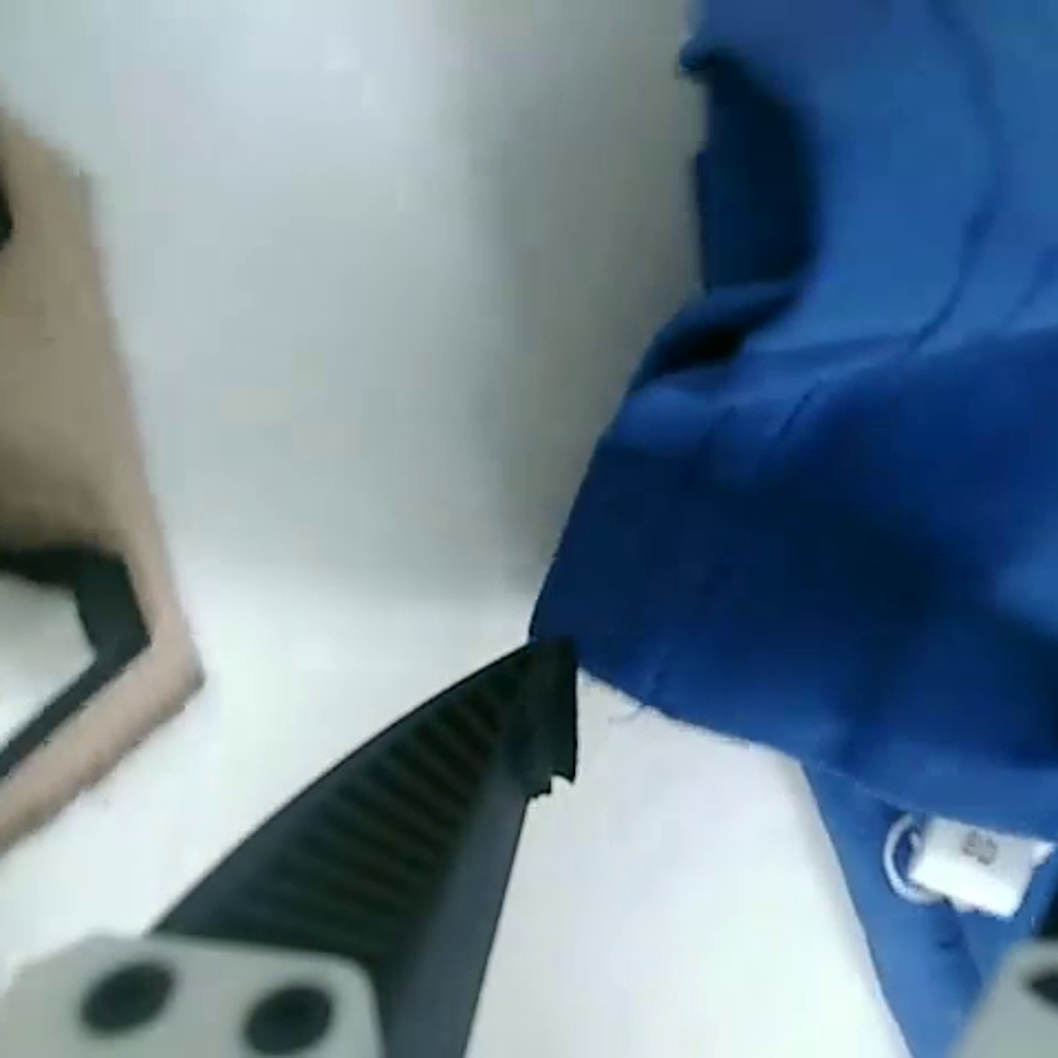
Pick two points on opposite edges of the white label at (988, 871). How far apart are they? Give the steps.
Physical size ≈ 1.6 cm
Opposite edges: (916, 853), (1027, 881)
Size in the image = sqrt((1027 - 916)^2 + (881 - 853)^2) = 114 px
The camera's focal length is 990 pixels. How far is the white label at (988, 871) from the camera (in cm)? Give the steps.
Distance from the camera = focal length * physical size / size in the image = 990 * 1.6 / 114 = 13.9 cm
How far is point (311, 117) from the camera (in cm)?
11.6
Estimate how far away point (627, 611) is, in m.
0.127
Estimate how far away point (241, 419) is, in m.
0.126
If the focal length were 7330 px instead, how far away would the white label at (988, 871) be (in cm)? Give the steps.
Distance from the camera = focal length * physical size / size in the image = 7330 * 1.6 / 114 = 102.9 cm
